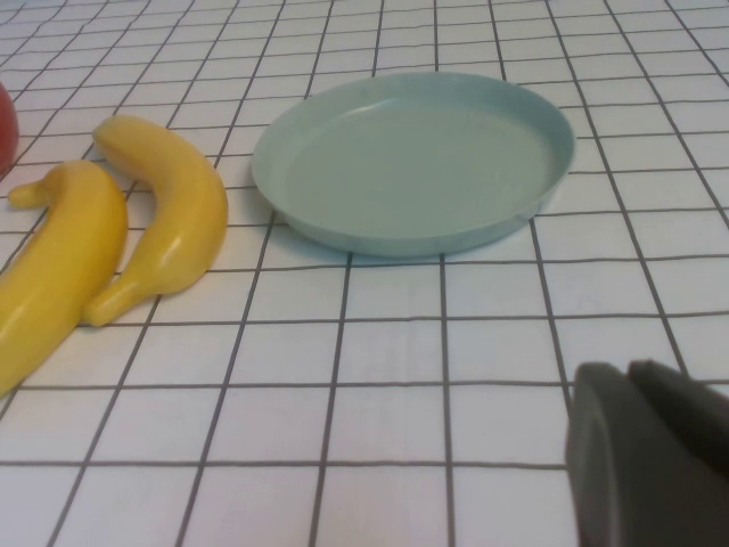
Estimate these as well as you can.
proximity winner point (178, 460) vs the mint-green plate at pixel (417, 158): point (178, 460)
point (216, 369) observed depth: 34 centimeters
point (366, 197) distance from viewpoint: 44 centimeters
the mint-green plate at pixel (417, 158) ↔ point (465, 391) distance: 21 centimeters
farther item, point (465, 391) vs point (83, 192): point (83, 192)
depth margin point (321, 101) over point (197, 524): 24 centimeters
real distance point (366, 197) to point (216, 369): 16 centimeters
